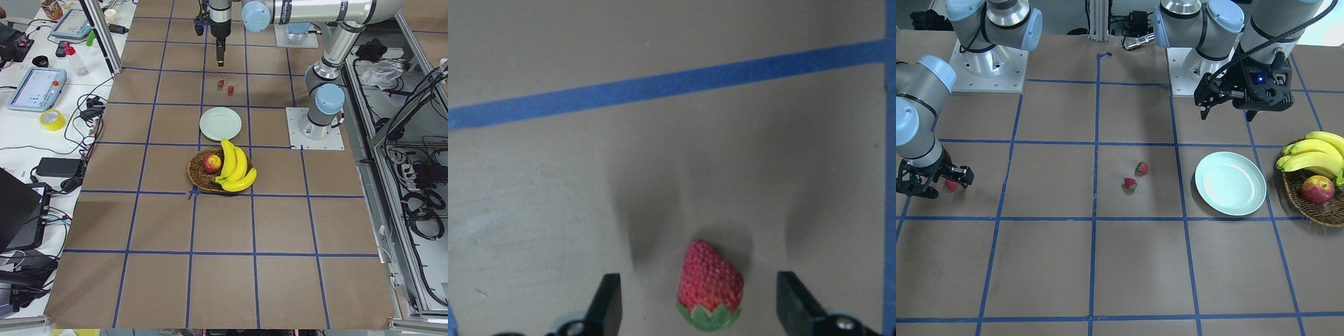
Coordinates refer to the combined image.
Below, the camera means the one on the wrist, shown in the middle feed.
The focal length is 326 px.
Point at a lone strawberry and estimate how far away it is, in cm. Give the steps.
Location: (711, 283)
Opposite edges: (679, 281), (742, 291)
Span in the image = √((742 - 679)² + (291 - 281)²) = 64 px
Real span ≈ 2.9 cm
Distance = focal length · real span / span in the image = 326 · 2.9 / 64 = 14.8 cm
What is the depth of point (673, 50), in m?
0.144
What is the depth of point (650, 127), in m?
0.151
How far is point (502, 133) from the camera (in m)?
0.146
